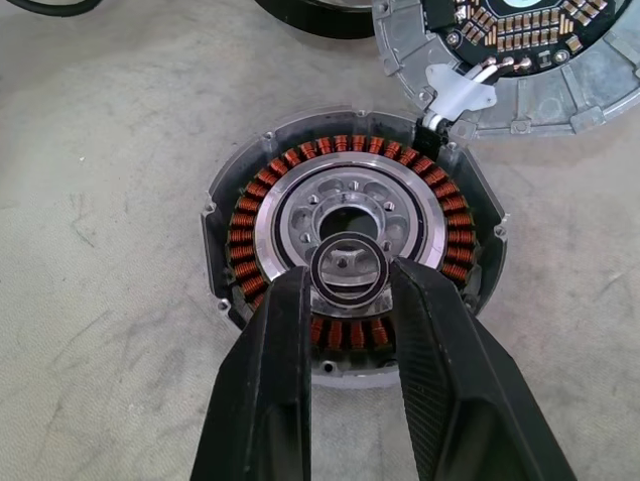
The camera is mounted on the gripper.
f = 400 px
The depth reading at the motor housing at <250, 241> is thirteen centimetres.
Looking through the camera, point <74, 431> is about thirteen centimetres away.
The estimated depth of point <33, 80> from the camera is twenty-one centimetres.
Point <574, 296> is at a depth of fourteen centimetres.
